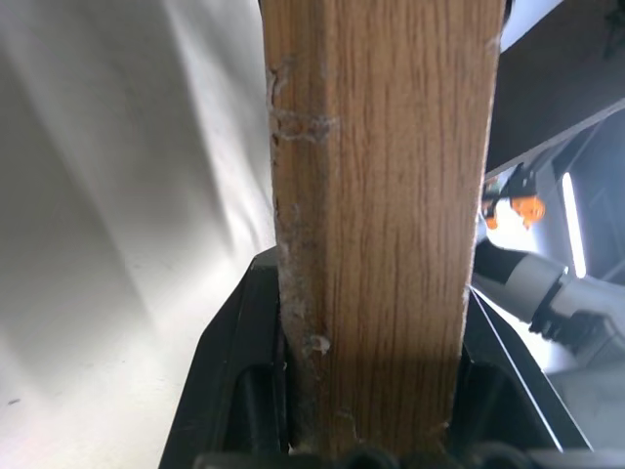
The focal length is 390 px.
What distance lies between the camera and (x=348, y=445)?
0.063 metres

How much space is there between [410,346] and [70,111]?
0.122 meters

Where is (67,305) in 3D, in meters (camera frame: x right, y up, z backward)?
(-0.071, -0.020, -0.111)

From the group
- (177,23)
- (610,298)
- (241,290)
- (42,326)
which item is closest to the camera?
(241,290)

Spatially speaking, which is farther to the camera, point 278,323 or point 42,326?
point 42,326

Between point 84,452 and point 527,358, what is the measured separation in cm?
12.2

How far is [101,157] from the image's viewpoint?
5.00 inches

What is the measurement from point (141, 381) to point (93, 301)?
34 mm

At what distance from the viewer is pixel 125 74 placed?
0.462 ft

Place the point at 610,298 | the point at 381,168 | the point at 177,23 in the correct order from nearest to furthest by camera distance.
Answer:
the point at 381,168
the point at 177,23
the point at 610,298

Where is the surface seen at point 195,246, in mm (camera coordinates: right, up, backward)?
(-51, -5, -169)

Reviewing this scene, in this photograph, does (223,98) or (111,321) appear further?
(223,98)

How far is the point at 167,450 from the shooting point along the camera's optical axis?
5.5cm

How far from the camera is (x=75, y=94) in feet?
0.396

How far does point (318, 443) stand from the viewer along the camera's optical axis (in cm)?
6.4

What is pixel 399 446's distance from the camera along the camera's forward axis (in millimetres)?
63

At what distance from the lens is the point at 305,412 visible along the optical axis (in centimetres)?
6.3

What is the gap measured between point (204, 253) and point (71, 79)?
0.274 feet

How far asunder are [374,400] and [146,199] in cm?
11.7

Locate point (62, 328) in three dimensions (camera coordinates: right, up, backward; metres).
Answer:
(-0.072, -0.027, -0.109)

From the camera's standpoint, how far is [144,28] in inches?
5.98

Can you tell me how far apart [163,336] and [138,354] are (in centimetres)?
1.3

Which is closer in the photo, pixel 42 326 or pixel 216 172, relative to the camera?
pixel 42 326
